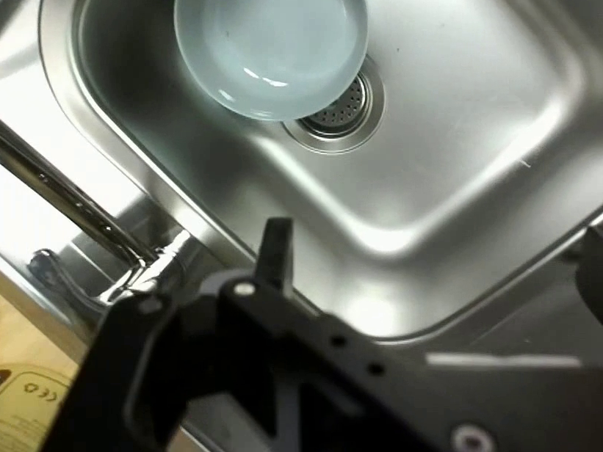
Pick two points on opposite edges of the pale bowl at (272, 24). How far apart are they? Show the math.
Actual span: about 17.6 cm
Edges: (174, 23), (367, 23)
Span in the image = 367 - 174 = 193 px
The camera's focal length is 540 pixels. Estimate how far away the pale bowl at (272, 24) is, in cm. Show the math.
Distance from the camera = focal length * actual span / span in the image = 540 * 17.6 / 193 = 49.2 cm
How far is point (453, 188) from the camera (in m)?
0.581
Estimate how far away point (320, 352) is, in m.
0.089
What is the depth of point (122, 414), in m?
0.081
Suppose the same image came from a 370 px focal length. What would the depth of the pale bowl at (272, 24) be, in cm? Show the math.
Distance from the camera = focal length * actual span / span in the image = 370 * 17.6 / 193 = 33.7 cm
